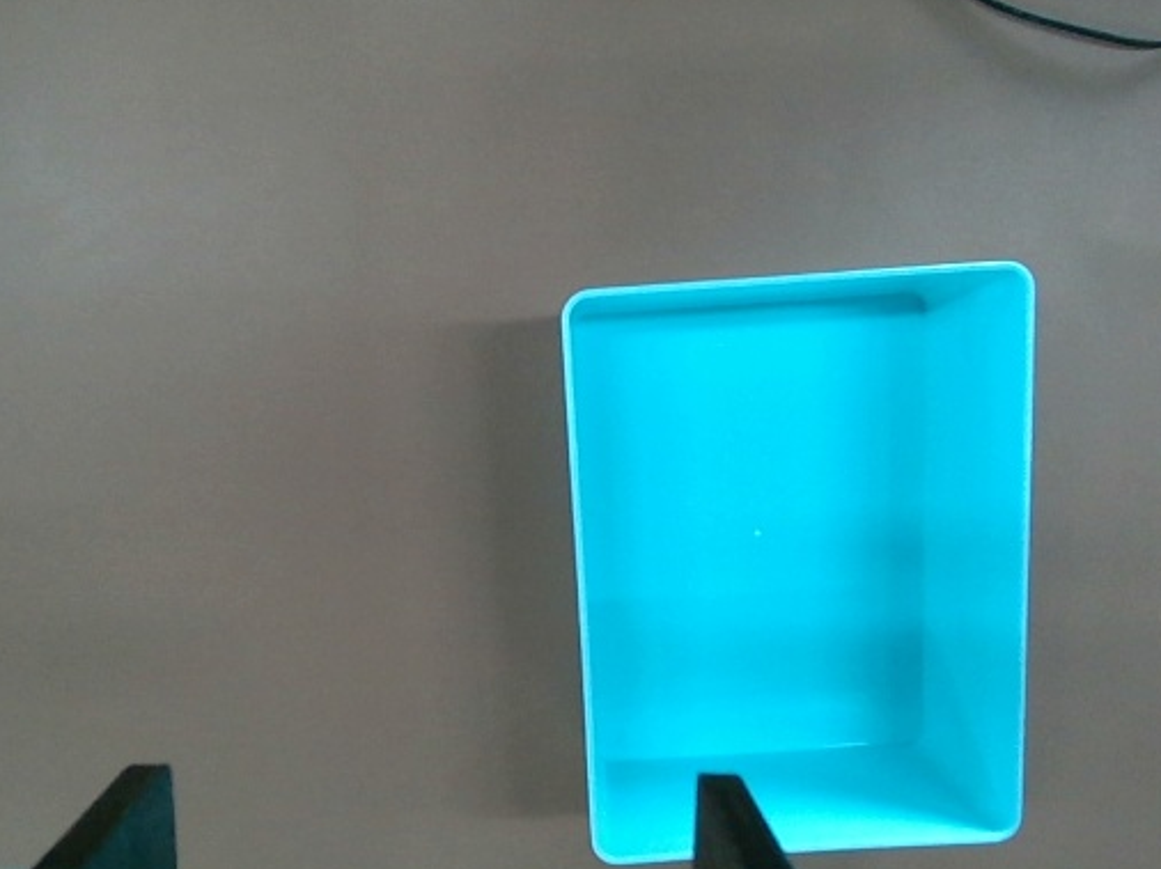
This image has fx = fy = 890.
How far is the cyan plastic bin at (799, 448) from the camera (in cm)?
51.2
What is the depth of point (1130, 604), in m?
0.580
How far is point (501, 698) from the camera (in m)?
0.597
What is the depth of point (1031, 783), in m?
0.599
